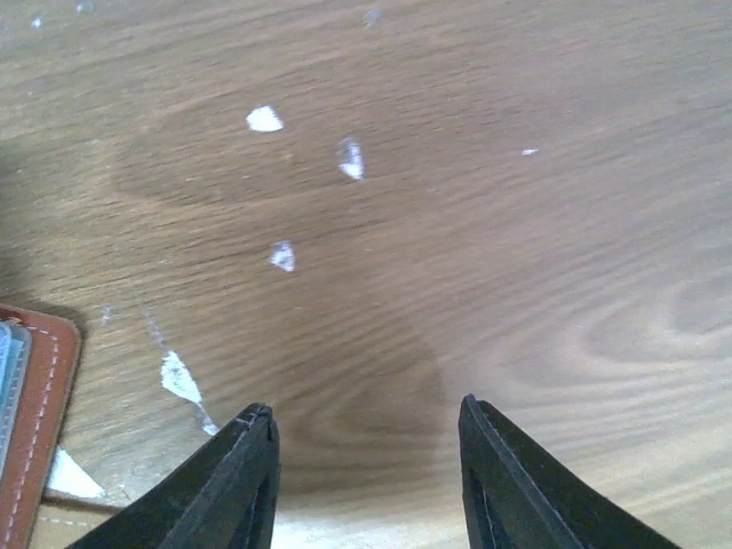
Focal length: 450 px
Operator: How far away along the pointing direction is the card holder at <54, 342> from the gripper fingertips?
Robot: 10 mm
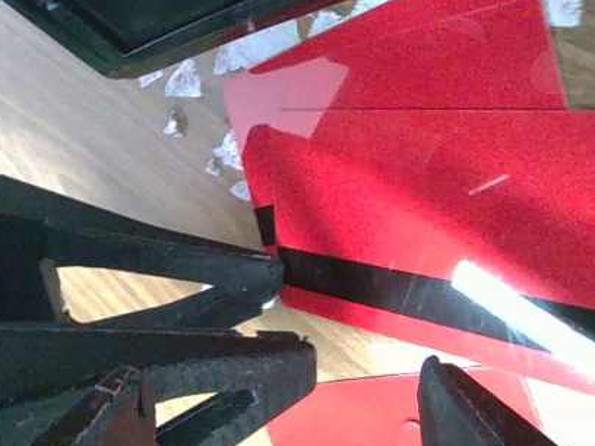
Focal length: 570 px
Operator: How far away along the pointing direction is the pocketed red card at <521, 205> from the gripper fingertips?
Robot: 29 mm
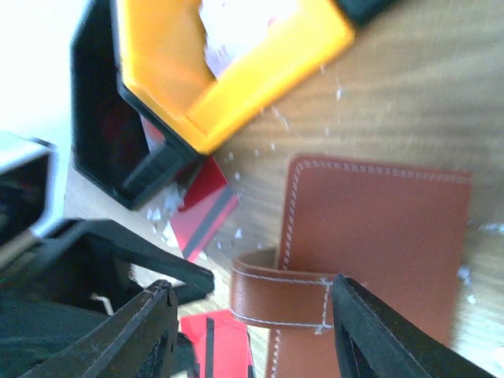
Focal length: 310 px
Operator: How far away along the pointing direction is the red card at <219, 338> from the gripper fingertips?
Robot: 86 mm
